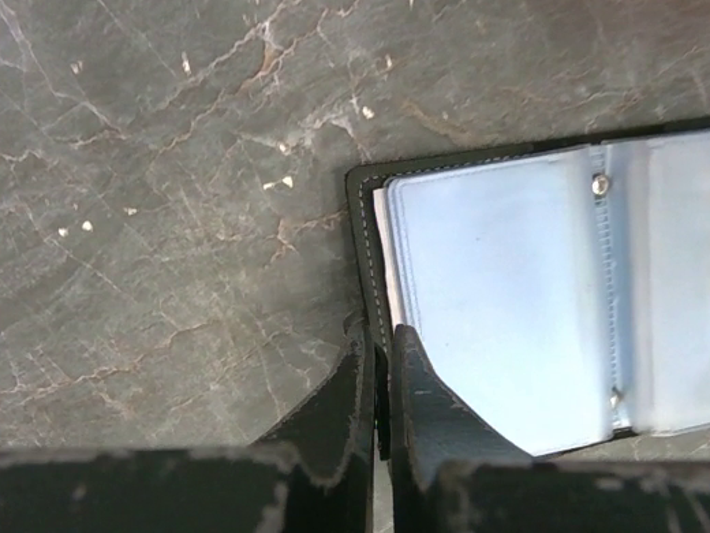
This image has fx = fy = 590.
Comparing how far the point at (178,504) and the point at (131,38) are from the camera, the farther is the point at (131,38).
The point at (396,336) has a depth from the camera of 13 cm.
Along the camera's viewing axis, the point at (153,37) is 17 cm out.
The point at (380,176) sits 18 cm from the camera.
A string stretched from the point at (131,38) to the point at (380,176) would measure 8 cm.
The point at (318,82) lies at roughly 17 cm from the camera.
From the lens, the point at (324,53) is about 17 cm away.
